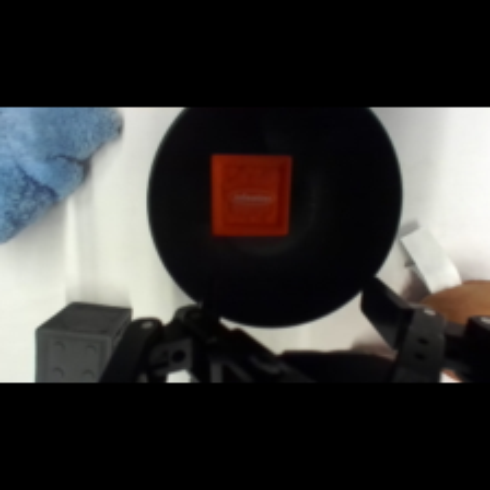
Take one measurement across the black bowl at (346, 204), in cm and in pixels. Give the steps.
Actual size ≈ 18.0 cm
Edges: (149, 217), (399, 217)
Size in the image = 399 - 149 = 250 px
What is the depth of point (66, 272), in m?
0.242
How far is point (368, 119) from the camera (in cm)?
18.3
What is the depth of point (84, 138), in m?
0.197
